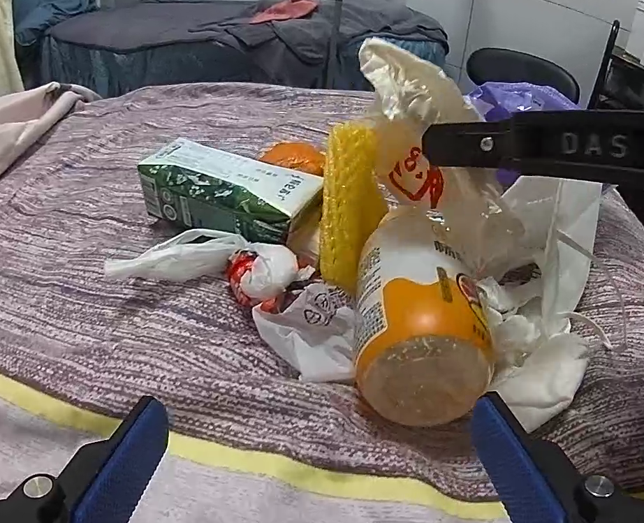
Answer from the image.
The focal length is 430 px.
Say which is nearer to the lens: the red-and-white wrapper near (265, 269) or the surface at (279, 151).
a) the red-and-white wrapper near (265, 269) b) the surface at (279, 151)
a
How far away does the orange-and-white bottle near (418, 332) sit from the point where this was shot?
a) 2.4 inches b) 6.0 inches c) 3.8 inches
b
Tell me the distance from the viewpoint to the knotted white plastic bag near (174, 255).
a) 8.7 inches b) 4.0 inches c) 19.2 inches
a
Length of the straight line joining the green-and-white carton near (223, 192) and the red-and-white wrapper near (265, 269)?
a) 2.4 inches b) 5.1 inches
a
